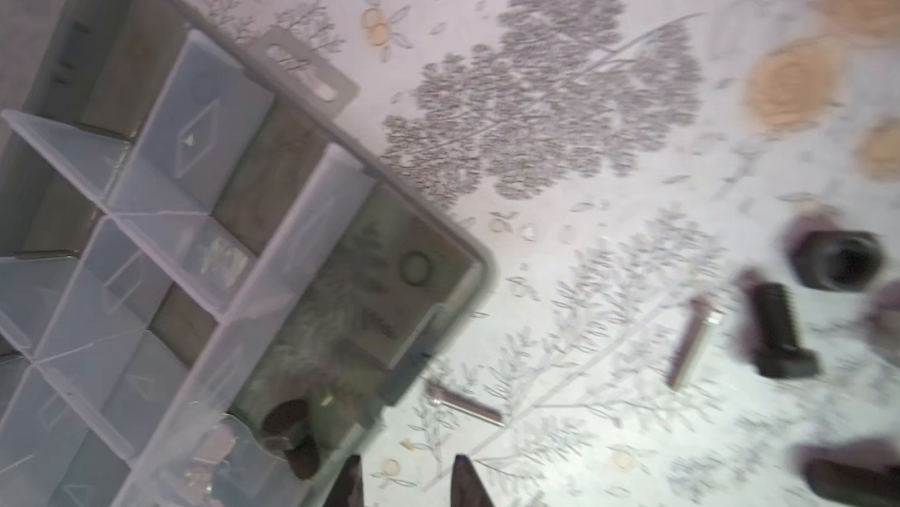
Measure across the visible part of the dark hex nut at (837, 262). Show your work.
True span ≈ 2.0 cm
Opposite edges: (837, 230), (837, 290)
Span in pixels = 290 - 230 = 60 px
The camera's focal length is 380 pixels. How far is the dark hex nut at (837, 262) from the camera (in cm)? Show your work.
Distance = focal length × true span / span in pixels = 380 × 2.0 / 60 = 12.7 cm
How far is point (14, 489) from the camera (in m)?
0.177
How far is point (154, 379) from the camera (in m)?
0.185
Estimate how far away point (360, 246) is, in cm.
17.8
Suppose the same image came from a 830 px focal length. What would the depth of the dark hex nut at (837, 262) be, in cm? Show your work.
Distance = focal length × true span / span in pixels = 830 × 2.0 / 60 = 27.7 cm
